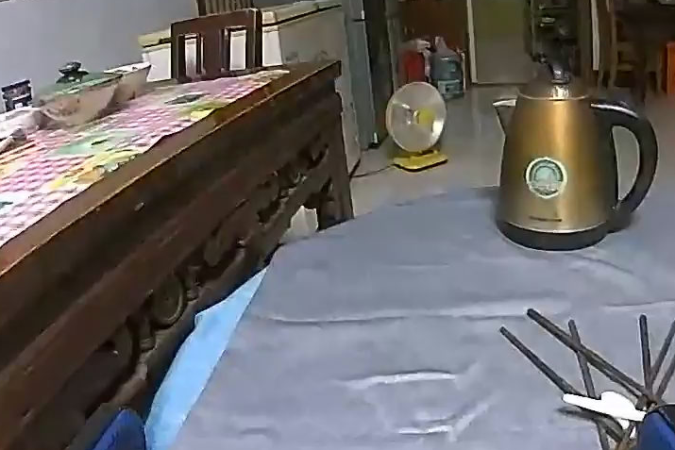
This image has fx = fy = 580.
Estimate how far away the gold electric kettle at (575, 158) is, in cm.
75.2
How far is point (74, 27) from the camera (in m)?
1.665
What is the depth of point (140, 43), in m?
1.875
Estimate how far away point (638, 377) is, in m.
0.495
